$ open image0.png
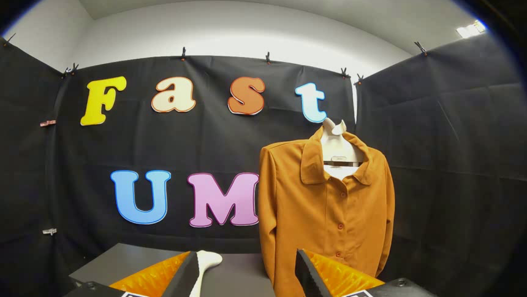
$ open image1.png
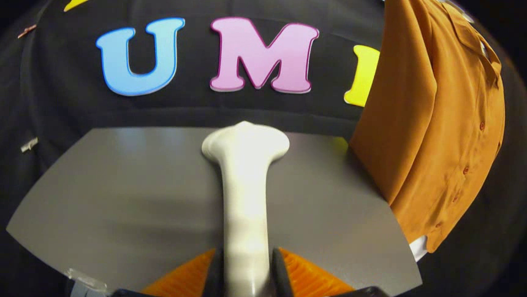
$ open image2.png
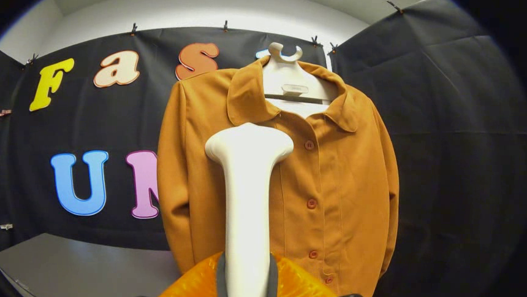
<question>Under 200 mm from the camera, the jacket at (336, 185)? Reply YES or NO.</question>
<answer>NO</answer>
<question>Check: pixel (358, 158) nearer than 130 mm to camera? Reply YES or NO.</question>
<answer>NO</answer>
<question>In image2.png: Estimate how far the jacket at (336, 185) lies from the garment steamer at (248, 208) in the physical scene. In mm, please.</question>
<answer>~220 mm</answer>
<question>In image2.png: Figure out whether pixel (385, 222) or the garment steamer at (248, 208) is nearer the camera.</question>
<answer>The garment steamer at (248, 208)</answer>
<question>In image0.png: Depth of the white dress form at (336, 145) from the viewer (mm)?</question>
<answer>~537 mm</answer>
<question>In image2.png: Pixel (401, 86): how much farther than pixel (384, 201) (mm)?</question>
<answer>~351 mm</answer>
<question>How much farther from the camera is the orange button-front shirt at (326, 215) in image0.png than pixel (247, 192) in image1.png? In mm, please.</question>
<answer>305 mm</answer>
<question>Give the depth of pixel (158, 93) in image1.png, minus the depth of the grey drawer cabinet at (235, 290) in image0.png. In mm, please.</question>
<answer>205 mm</answer>
